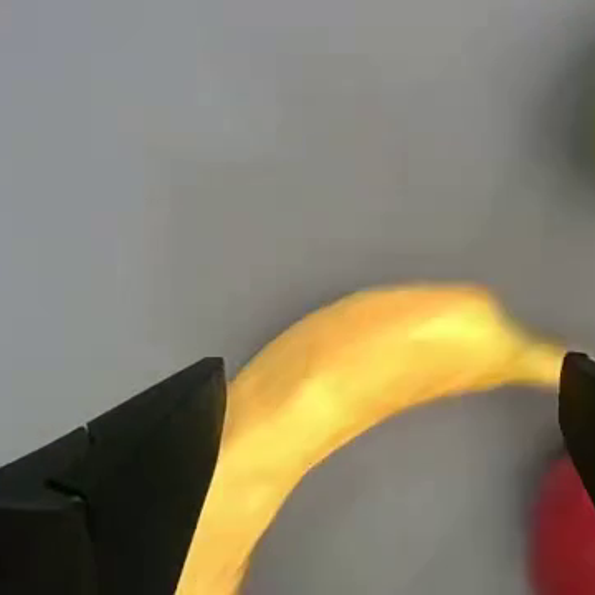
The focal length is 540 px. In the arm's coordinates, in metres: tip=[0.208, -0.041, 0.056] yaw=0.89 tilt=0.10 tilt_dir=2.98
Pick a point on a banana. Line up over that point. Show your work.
Banana: pixel (405, 346)
Spot straight below the gripper: (399, 325)
Error right in the image ≈ 0.002 m
Error up in the image ≈ -0.006 m
Image right, in the arm's axes = (cos(yaw), sin(yaw)) = (cos(0.89), sin(0.89)) = (0.629, 0.777)
Image up, in the arm's axes = (-sin(yaw), cos(yaw)) = (-0.777, 0.629)
Move = error right × image right + error up × image up = 0.002 × (0.629, 0.777) + (-0.006) × (-0.777, 0.629) = (0.006, -0.002) m
Target = tip + move = (0.208, -0.041) + (0.006, -0.002) = (0.214, -0.043) m
Length of the move = √(0.006² + (-0.002)²) = 0.006 m
Already lined up (within 0.02 m)? 0.006 < 0.02, so yes
